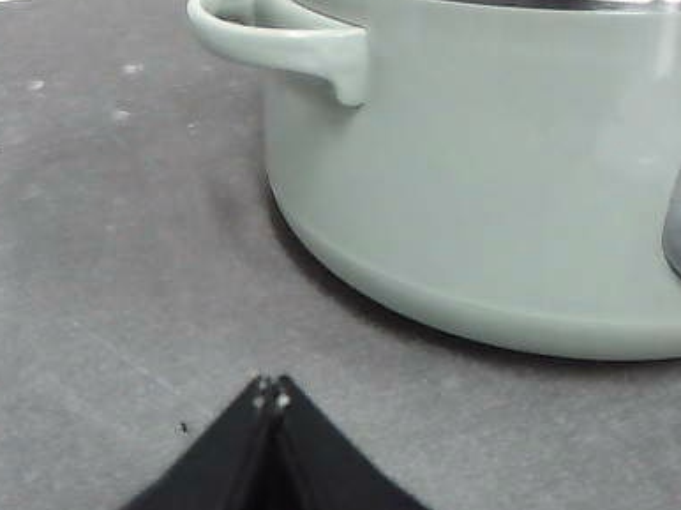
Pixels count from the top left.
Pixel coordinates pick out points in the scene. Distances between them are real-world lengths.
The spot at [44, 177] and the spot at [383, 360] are 22.6 centimetres apart.
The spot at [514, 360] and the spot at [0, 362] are 19.3 centimetres apart.
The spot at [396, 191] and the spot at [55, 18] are 47.3 centimetres apart.
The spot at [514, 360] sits 29.7 centimetres from the camera.
